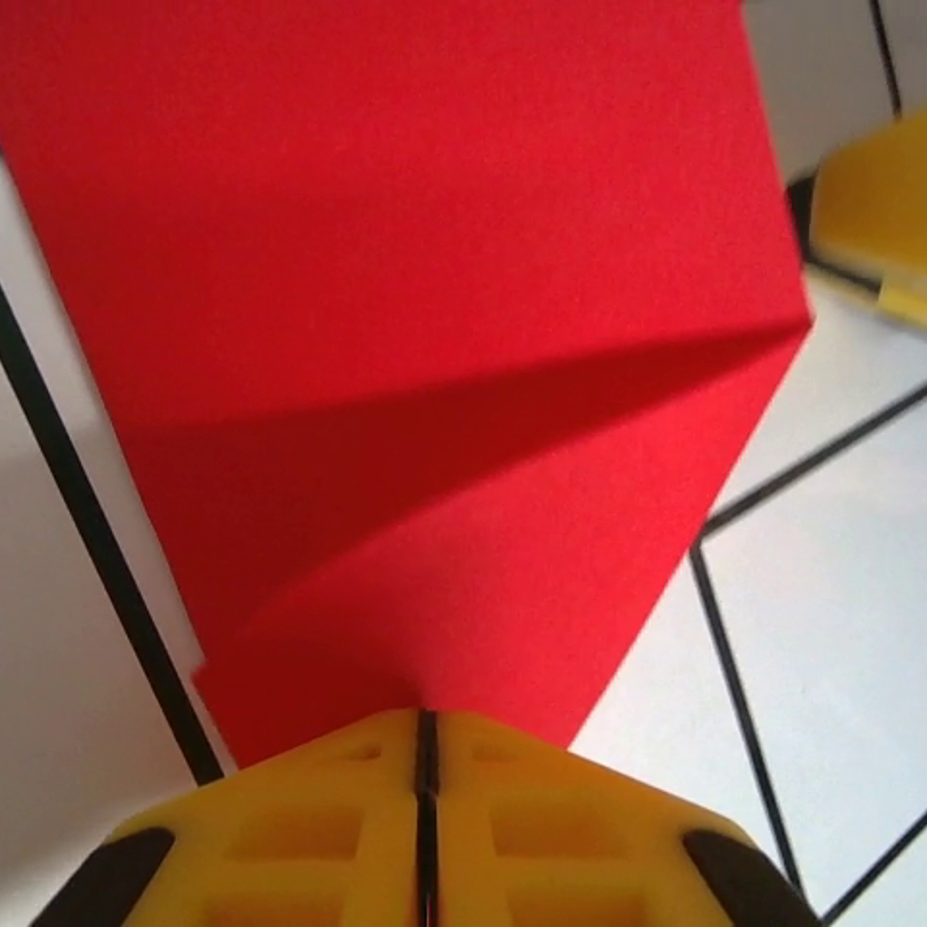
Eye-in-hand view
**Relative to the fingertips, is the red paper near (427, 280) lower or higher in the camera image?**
higher

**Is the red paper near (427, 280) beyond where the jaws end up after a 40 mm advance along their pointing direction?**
yes

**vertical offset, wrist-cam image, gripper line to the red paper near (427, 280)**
45 mm up

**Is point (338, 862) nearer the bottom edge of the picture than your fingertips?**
yes

